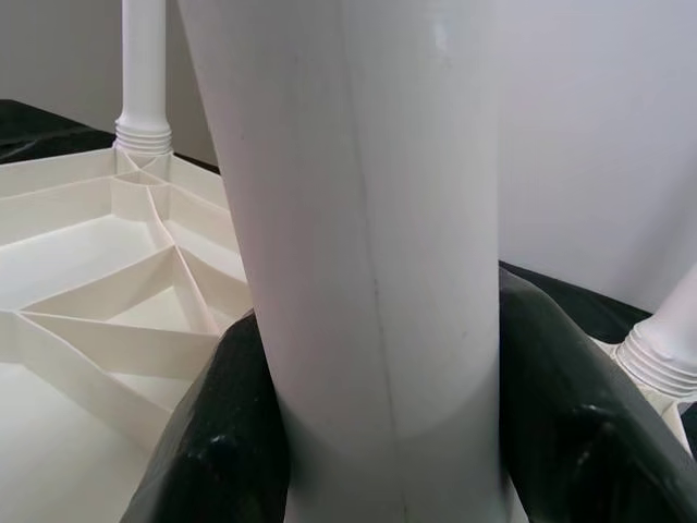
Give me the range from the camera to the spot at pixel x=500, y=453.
Around 6.7 centimeters.
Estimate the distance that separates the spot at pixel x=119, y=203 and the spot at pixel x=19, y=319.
Around 15.6 centimeters.
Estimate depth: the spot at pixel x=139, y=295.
Around 25.9 centimeters.
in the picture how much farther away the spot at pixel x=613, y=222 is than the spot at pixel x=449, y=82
Around 33.9 centimeters.
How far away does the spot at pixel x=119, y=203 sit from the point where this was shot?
Around 33.6 centimeters.
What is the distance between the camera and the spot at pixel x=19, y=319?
Around 19.8 centimeters.
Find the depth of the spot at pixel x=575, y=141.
Around 39.2 centimeters.
